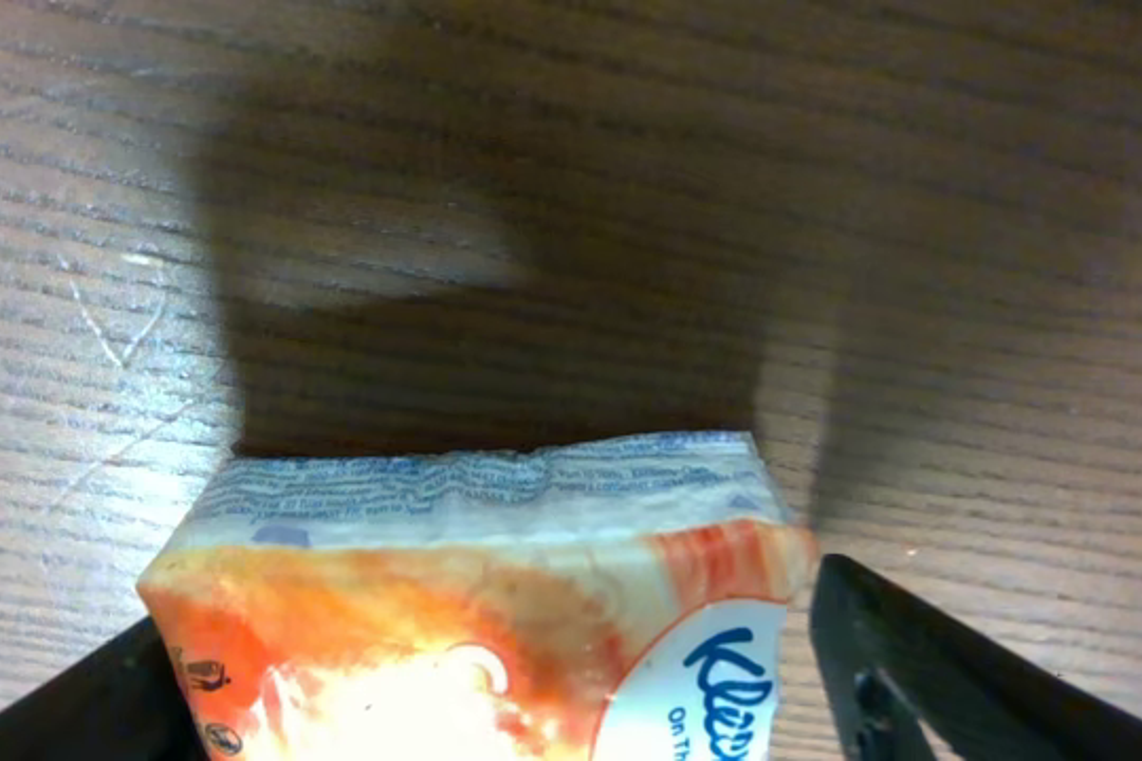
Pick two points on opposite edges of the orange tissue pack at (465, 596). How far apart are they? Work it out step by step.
Actual size ≈ 6.8 cm
Endpoints: (140, 596), (791, 596)
Apparent size = 791 - 140 = 651 px
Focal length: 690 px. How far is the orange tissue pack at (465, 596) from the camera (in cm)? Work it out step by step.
Depth = focal length · actual size / apparent size = 690 · 6.8 / 651 = 7.2 cm
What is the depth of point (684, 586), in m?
0.072
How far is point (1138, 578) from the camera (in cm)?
11.3
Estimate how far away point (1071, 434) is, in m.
0.100
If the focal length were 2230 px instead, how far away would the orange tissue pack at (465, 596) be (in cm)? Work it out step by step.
Depth = focal length · actual size / apparent size = 2230 · 6.8 / 651 = 23.3 cm
